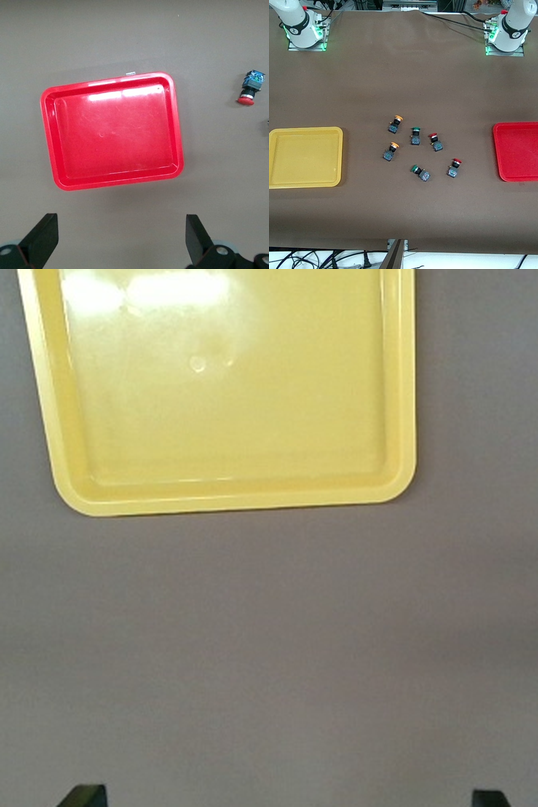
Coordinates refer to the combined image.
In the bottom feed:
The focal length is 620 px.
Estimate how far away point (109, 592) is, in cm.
62.4
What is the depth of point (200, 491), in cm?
58.7
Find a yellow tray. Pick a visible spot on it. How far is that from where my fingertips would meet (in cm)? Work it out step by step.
Where the fingertips would meet: pixel (295, 801), depth ~ 16.4 cm
Yellow tray: pixel (37, 351), depth ~ 53.3 cm
Ahead = object depth - fingertip depth = 53.3 - 16.4 = 36.9 cm
Right of the fingertips ~ -24.9 cm
Down from the fingertips ~ -25.6 cm
Straight-line distance = sqrt(ahead**2 + right**2 + down**2) = sqrt(36.9**2 + (-24.9)**2 + (-25.6)**2) = 51.4 cm
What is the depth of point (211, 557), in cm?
61.5
